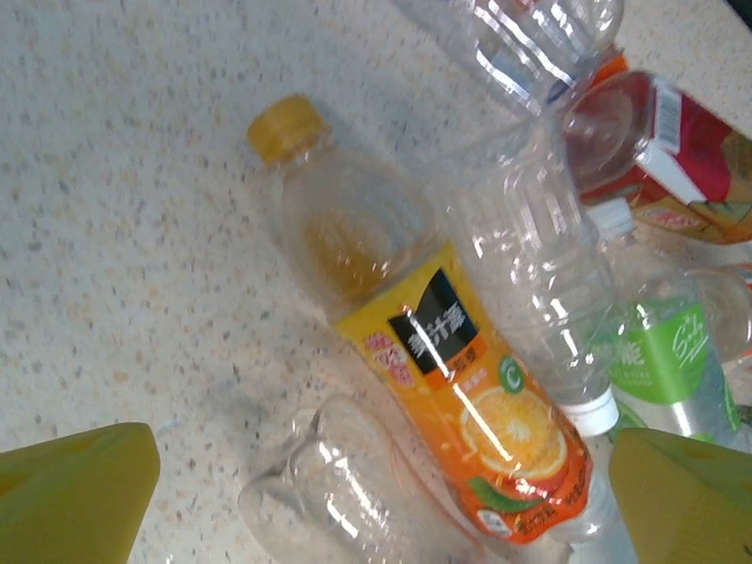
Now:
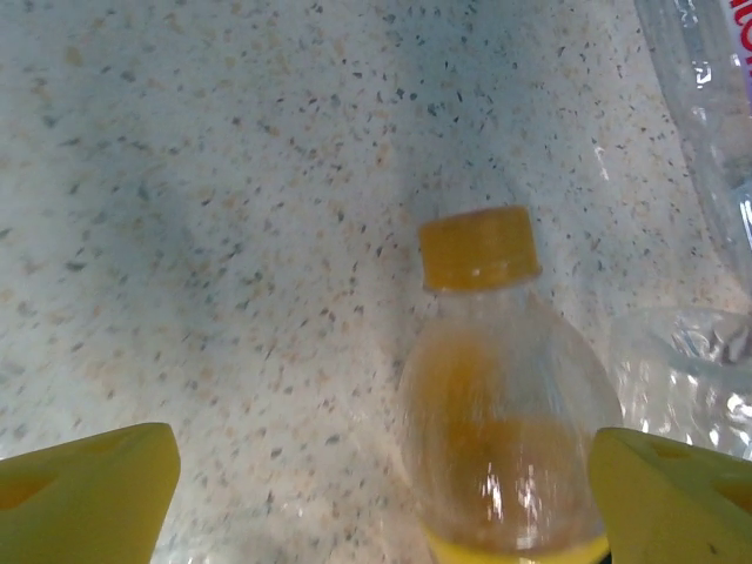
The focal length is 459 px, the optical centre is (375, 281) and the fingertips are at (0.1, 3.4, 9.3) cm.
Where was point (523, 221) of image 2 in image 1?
[301, 100]
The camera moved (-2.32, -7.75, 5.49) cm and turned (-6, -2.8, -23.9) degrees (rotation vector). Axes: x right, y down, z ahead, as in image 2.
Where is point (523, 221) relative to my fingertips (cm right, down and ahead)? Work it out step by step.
Same point in image 1: (301, 100)
Lens distortion: small
Corrected for the turn = (301, 100) rotated by (6, 2.8, 23.9) degrees = (414, 33)
Shift in y = 33 - 221 = -188 px
Pixels from centre = 33 - 281 = -248 px
Depth = (focal length * move down - pixels from centre * move ahead) / shift = (459 * (-7.75) - (-248) * 5.49) / (-188) = (-3557.25 - (-1361.52)) / (-188) = -2195.73 / (-188) = 11.7 cm
Right of the camera = (x - centre x) * depth / focal length = (523 - 375) * 11.7 / 459 = 3.8 cm
Down from the camera = (y - centre y) * depth / focal length = (221 - 281) * 11.7 / 459 = -1.5 cm
From the fingertips = (right, down, depth) - fingertips = (3.8, -1.5, 11.7) - (0.1, 3.4, 9.3) = (3.7, -4.9, 2.4) cm
Between the fingers? no
